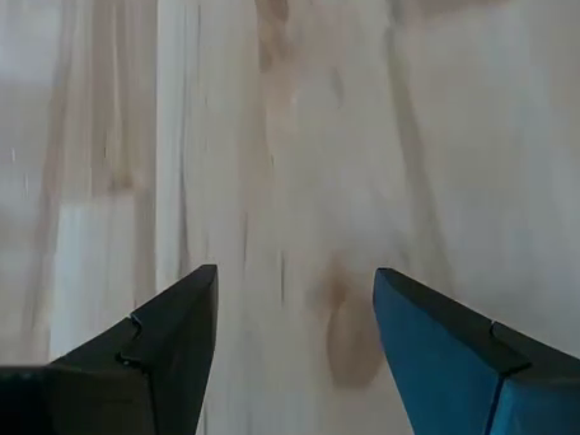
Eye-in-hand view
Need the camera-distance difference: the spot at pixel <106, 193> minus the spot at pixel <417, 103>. The spot at pixel <106, 193> is more remote from the camera than the spot at pixel <417, 103> by 2.2 centimetres.
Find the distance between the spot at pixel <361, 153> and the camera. In camera coordinates, the spot at pixel <361, 153> has a depth of 13.7 centimetres.
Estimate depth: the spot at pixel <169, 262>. The spot at pixel <169, 262> sits 14.4 centimetres from the camera.
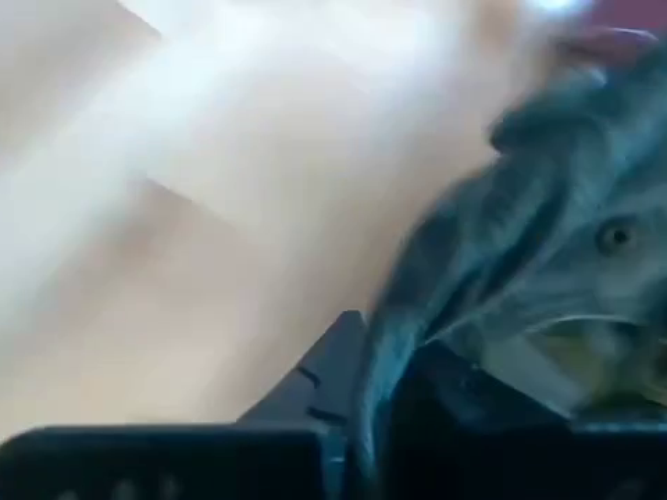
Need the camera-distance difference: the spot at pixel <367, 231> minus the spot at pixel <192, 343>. The spot at pixel <367, 231> is more remote from the camera than the spot at pixel <192, 343> by 4.1 centimetres.
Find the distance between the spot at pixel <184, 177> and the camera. In camera coordinates, the spot at pixel <184, 177> has a depth of 15.8 centimetres.
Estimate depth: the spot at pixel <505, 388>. The spot at pixel <505, 388> sits 6.8 centimetres from the camera.
